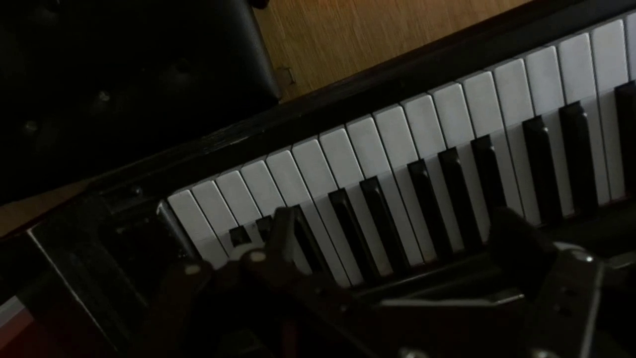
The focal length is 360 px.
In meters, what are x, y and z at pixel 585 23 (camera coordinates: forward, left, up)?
(0.274, -0.199, 0.118)

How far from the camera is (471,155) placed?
29.7cm

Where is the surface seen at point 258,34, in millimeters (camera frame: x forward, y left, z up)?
(542, 93, 217)

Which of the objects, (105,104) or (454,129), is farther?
(105,104)

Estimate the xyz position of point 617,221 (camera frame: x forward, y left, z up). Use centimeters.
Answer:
(30.0, -24.4, -3.3)

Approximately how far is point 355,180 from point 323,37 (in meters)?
0.77

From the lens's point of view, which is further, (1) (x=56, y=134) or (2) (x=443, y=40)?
(1) (x=56, y=134)

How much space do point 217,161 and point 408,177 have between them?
165 millimetres

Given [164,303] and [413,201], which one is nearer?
[164,303]

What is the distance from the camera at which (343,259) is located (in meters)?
0.33

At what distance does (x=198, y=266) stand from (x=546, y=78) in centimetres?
28.6

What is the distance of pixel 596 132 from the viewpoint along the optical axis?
290 millimetres

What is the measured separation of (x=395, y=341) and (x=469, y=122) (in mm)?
251

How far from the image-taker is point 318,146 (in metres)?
0.29

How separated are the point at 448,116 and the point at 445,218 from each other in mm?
90

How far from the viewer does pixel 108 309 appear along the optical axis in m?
0.30

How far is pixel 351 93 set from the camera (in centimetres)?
30.9

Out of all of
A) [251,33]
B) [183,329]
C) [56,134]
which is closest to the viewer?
[183,329]

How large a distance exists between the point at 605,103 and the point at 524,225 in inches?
8.64

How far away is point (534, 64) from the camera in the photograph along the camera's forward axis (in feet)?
0.89

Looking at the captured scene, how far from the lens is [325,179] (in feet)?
1.00

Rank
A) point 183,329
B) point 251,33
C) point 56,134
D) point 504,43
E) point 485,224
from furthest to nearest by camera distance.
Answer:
1. point 56,134
2. point 251,33
3. point 485,224
4. point 504,43
5. point 183,329

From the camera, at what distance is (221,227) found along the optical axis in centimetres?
32.3
